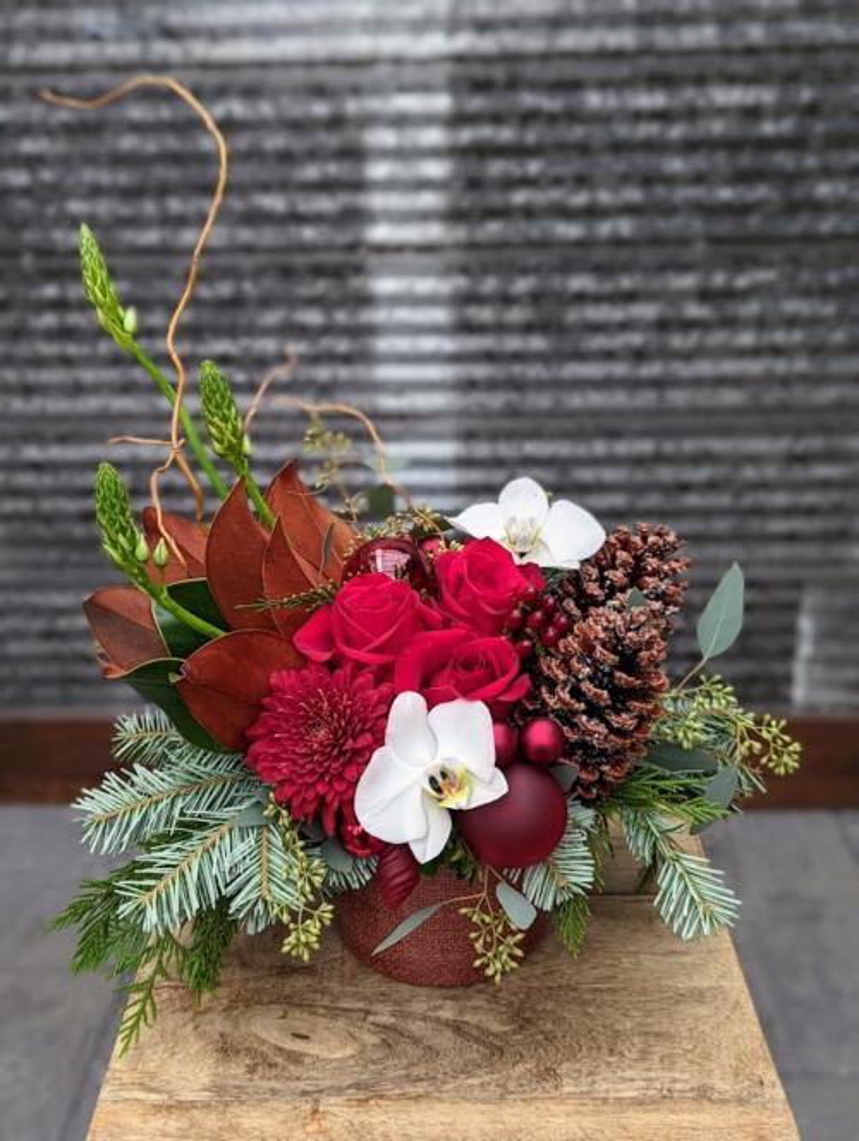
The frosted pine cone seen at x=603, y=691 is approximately 6.7 centimetres in width.
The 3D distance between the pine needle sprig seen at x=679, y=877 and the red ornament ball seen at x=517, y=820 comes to 11.2 centimetres.
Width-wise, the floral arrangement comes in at 37.9 centimetres.
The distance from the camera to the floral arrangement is 87.0 centimetres.
